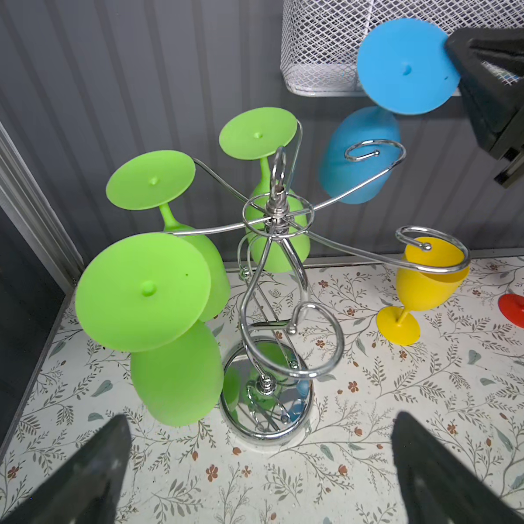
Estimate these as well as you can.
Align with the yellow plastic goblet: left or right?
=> right
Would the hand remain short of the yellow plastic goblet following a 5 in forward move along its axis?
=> yes
